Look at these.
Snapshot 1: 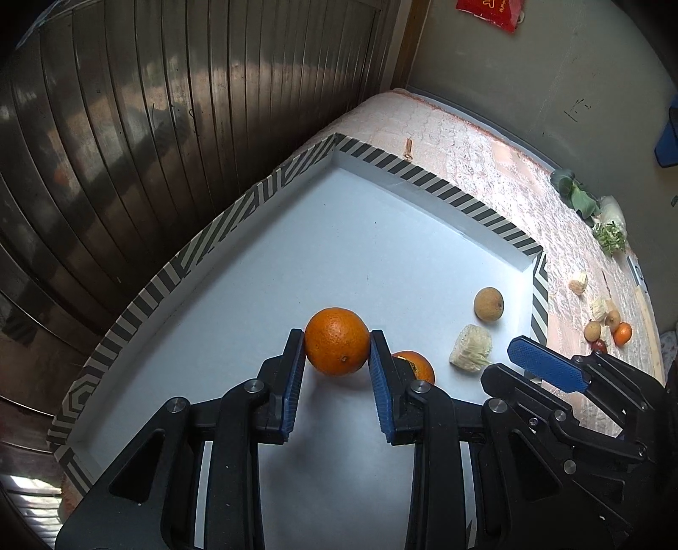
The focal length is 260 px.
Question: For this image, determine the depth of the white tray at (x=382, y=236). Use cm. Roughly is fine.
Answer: 20

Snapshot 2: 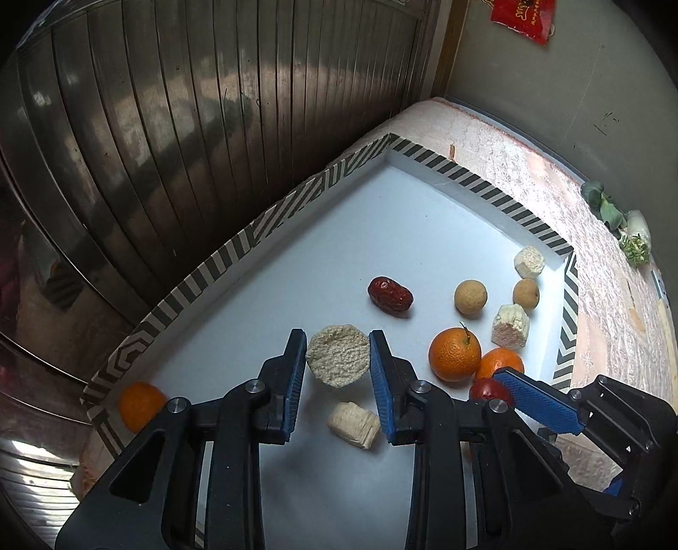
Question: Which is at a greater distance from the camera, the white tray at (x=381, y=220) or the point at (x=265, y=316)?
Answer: white tray at (x=381, y=220)

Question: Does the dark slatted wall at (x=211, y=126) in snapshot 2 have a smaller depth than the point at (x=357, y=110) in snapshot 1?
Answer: Yep.

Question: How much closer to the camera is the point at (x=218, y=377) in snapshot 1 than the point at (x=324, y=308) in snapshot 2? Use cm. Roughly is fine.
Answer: 3

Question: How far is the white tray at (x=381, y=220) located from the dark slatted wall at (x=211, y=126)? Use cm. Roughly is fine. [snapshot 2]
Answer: 16

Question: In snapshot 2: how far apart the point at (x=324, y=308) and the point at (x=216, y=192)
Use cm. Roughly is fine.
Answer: 14

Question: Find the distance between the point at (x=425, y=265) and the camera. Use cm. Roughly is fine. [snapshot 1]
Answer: 19

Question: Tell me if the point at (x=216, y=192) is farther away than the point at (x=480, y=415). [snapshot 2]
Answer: Yep.

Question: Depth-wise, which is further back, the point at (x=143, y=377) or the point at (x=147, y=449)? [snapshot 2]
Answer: point at (x=143, y=377)

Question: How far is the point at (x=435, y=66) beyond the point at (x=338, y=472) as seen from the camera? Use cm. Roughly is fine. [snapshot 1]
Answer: 39

